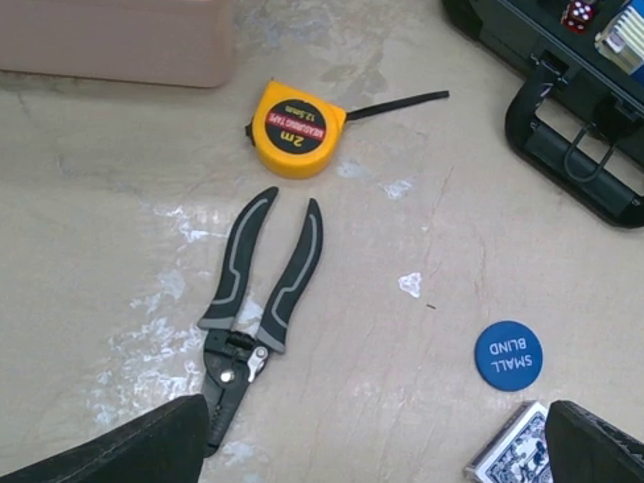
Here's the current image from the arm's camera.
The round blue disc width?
4.8 cm
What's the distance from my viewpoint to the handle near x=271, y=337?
35.7 cm
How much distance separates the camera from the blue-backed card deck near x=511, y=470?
36.4 cm
